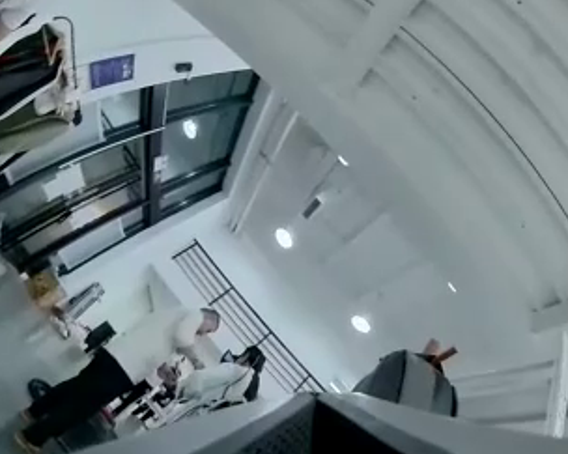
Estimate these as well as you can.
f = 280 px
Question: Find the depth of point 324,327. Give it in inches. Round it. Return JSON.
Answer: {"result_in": 267}

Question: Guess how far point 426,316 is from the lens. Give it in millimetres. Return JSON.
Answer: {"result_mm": 4662}

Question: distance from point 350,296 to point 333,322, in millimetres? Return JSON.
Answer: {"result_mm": 1164}

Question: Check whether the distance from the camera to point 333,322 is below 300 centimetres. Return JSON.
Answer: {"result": false}

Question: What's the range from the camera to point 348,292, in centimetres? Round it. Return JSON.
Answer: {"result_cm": 591}

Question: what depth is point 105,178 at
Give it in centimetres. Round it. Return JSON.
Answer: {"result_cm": 388}

